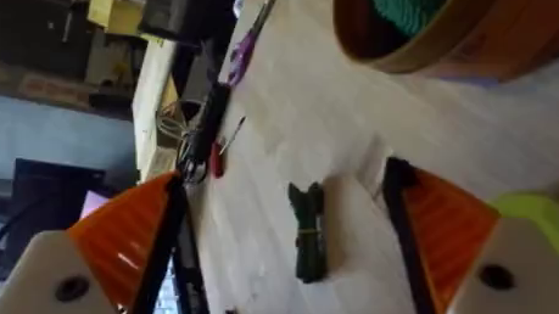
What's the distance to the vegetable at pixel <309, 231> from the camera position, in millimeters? 443 mm
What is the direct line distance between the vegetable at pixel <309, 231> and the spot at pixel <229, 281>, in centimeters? 26 cm
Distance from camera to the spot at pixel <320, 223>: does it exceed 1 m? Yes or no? no
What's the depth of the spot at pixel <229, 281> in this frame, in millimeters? 653 mm
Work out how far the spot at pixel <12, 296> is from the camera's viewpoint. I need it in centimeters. 12 cm
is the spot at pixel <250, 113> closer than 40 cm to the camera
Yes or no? no
